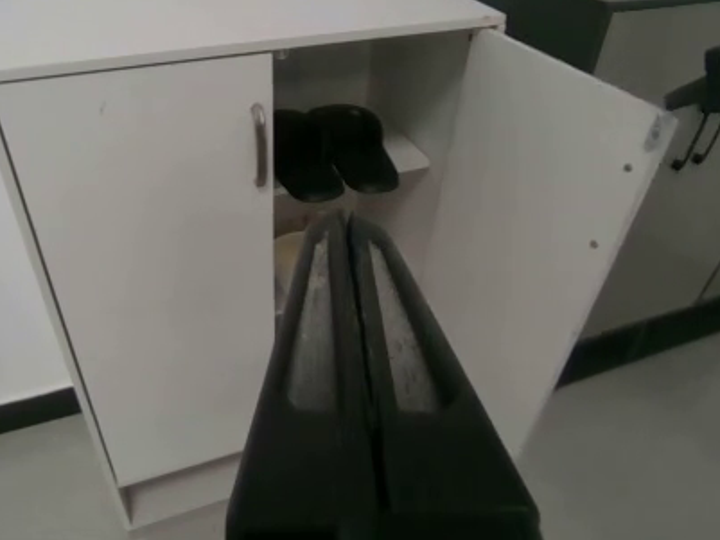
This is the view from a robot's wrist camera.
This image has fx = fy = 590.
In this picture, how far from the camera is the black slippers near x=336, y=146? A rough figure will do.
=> 716 mm
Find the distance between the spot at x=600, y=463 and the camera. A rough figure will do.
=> 1082 mm
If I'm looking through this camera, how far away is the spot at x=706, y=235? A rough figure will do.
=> 1022 mm
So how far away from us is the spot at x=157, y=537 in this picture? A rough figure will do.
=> 866 mm
